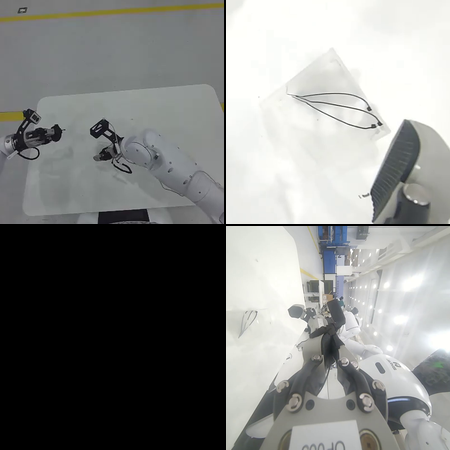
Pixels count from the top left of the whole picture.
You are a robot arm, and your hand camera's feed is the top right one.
What's the distance to the spot at [263, 210] from the camera position? I need it in centimeters. Reply in plain English.
The spot at [263, 210] sits 26.7 cm from the camera.
With the spot at [399, 198] as zero, what's the depth of the spot at [388, 34]? I need it in centimeters. Reply in plain English.
The front-to-back separation from the spot at [399, 198] back to the spot at [388, 34] is 16.0 cm.
Depth estimate for the spot at [355, 32], please. I need it in centimeters. Reply in plain English.
The spot at [355, 32] is at a depth of 24.3 cm.
Compute the depth of the spot at [444, 101] in camera coordinates. I need it in centimeters. Reply in plain English.
The camera is separated from the spot at [444, 101] by 24.4 cm.
Give me the range from the camera to the spot at [261, 125]. I need it in centimeters. Reply in plain English.
The camera sees the spot at [261, 125] at a depth of 25.9 cm.
Camera distance of the spot at [369, 90]? I need it in centimeters. Reply in plain English.
The spot at [369, 90] is at a depth of 24.7 cm.
What is the distance between the spot at [355, 32] and the spot at [263, 210], measured point to point? I need it in centimeters. Reply in plain English.
Taking depth into account, the spot at [355, 32] and the spot at [263, 210] are 24.9 cm apart.
